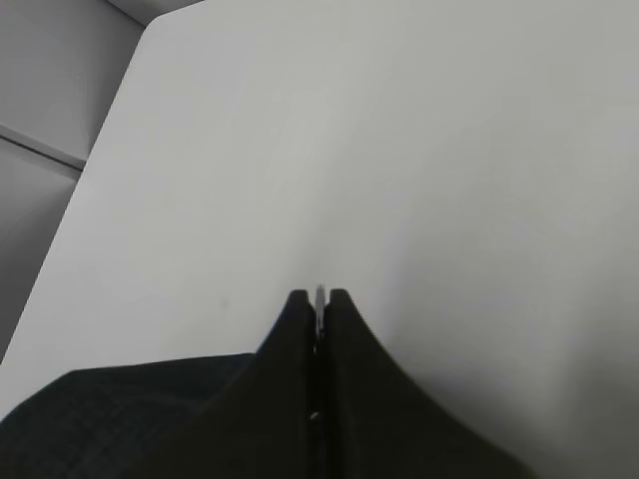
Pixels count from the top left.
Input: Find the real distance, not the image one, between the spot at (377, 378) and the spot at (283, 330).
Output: 0.023m.
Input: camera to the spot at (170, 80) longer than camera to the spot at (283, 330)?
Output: Yep.
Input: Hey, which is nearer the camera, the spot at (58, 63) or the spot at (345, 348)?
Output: The spot at (345, 348).
